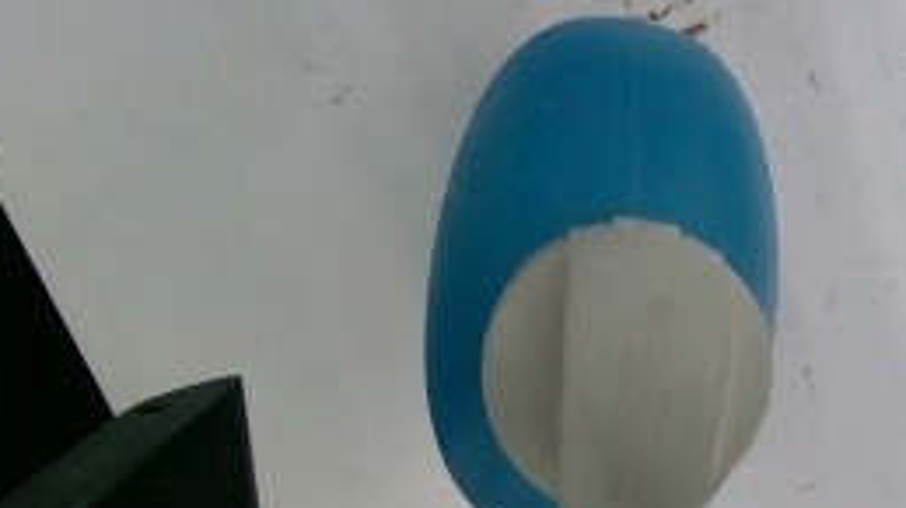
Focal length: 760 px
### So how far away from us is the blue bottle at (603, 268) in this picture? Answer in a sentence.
From where the picture was taken, the blue bottle at (603, 268) is about 0.078 meters away.

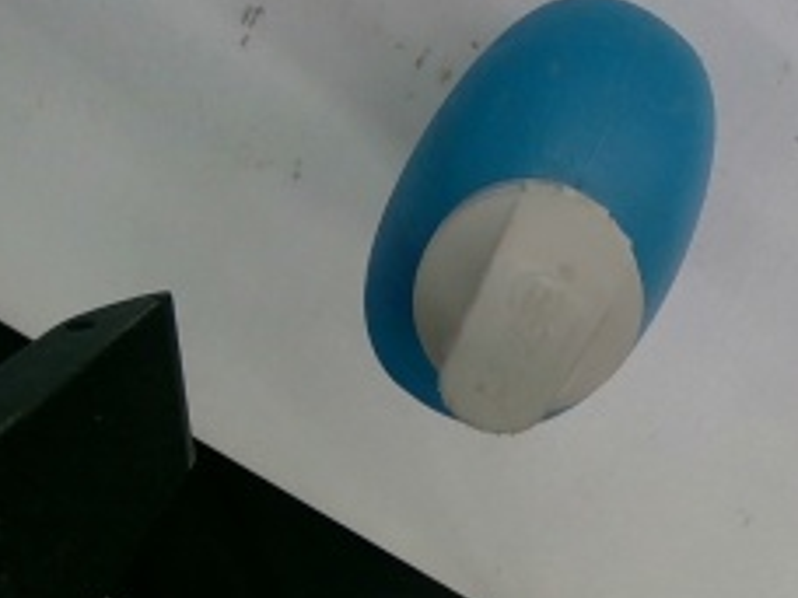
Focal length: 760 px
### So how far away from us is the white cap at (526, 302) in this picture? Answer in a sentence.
From where the picture was taken, the white cap at (526, 302) is about 0.099 meters away.

